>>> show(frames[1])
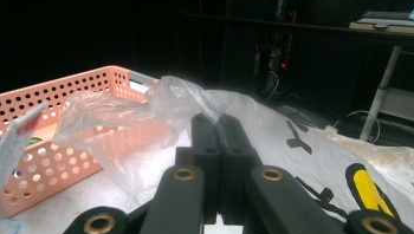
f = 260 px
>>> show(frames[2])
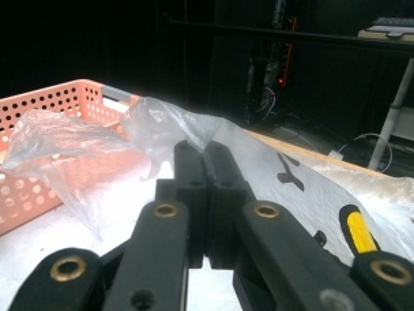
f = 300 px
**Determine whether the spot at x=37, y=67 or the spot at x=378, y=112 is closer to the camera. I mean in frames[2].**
the spot at x=37, y=67

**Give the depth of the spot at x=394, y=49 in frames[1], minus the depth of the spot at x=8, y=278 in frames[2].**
104 cm

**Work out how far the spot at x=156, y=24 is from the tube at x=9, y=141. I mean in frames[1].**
141 cm

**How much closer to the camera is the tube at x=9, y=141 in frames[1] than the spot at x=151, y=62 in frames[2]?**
127 cm

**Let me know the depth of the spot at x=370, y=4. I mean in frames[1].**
155 cm

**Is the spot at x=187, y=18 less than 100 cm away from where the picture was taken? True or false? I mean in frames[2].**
false

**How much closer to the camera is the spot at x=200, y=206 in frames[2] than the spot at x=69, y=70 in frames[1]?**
108 cm

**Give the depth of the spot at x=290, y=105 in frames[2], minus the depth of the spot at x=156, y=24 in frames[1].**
57 cm

